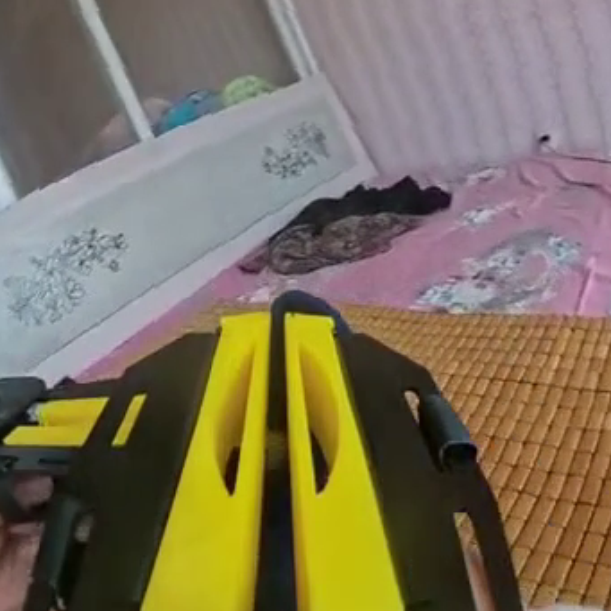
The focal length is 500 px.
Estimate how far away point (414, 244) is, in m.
1.290
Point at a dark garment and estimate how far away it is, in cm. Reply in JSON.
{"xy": [361, 223], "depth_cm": 140.9}
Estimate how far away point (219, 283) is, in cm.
157.4
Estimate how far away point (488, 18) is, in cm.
147.0
